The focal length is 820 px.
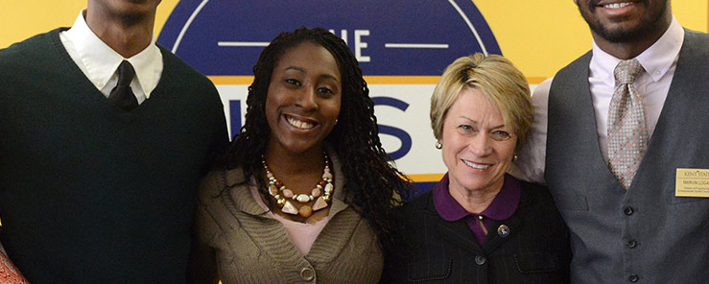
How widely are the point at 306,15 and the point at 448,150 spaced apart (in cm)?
157

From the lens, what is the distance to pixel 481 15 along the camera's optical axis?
11.3 ft

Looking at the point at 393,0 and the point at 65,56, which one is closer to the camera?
the point at 65,56

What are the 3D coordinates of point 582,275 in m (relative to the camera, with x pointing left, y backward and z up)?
(-0.52, -1.84, -0.31)

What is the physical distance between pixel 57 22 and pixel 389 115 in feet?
4.27

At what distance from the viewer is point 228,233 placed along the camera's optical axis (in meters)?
1.93

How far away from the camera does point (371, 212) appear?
198 centimetres

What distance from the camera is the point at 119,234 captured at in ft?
5.84

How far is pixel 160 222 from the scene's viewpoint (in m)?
1.84

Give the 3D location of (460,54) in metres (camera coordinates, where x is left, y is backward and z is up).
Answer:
(-0.45, -3.45, 0.37)

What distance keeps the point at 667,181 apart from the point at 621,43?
0.34 meters

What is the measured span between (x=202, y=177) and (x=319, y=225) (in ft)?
1.06

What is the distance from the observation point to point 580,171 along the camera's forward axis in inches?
72.4

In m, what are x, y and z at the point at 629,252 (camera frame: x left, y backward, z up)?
(-0.60, -1.74, -0.24)

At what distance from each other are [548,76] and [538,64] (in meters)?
0.07

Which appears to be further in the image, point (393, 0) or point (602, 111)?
point (393, 0)

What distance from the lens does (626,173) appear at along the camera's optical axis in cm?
180

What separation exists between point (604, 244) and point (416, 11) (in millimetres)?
1807

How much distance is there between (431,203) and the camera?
1.95 metres

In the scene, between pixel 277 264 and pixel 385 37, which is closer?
pixel 277 264

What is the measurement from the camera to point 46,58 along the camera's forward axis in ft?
6.07
